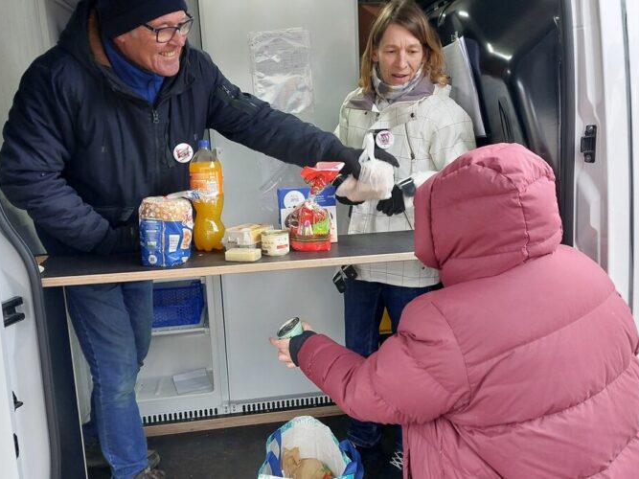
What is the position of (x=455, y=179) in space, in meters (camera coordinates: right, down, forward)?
(0.26, -0.11, 1.06)

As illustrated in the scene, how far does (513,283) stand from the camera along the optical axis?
108 centimetres

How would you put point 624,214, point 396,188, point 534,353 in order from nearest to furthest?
1. point 534,353
2. point 624,214
3. point 396,188

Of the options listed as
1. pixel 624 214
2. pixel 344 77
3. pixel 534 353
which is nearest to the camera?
pixel 534 353

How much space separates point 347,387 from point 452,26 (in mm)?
1700

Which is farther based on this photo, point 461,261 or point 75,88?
point 75,88

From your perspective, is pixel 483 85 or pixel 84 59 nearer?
pixel 84 59

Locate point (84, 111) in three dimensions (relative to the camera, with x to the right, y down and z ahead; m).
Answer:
(-0.70, -0.38, 1.68)

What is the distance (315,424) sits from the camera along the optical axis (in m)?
1.88

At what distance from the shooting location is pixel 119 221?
5.80 feet

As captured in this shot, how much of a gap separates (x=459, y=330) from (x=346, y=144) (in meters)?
1.33

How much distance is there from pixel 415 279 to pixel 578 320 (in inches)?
38.8

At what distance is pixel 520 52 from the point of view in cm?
178

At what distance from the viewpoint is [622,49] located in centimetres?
146

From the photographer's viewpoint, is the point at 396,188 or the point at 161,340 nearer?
the point at 396,188

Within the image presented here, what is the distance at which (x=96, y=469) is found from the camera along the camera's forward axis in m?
2.37

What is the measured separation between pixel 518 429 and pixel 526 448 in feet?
0.13

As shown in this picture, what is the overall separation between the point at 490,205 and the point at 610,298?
0.36 m

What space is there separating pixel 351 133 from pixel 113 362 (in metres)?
1.21

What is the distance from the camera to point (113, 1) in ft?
5.49

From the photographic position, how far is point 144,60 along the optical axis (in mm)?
1717

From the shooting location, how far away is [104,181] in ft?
5.84

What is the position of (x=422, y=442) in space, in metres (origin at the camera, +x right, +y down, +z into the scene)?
(0.22, 0.44, 1.21)
